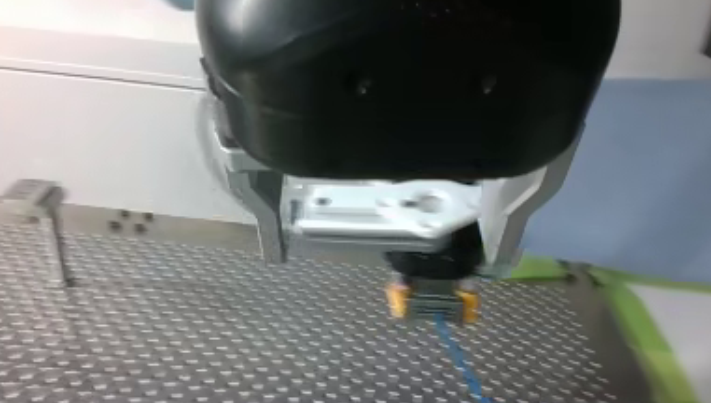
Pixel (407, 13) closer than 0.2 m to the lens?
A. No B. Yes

B

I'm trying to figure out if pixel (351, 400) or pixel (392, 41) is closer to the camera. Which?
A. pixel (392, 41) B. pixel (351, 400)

A

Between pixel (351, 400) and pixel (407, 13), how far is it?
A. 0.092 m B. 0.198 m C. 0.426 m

C

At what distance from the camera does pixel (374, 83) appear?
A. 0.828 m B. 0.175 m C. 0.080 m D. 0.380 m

C

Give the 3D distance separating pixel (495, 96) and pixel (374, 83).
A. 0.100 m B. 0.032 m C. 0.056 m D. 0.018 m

D

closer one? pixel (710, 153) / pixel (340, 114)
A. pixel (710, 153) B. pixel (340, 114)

B

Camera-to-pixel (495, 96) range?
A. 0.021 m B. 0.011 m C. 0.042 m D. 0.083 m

D

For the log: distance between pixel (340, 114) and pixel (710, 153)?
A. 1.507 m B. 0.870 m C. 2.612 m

B

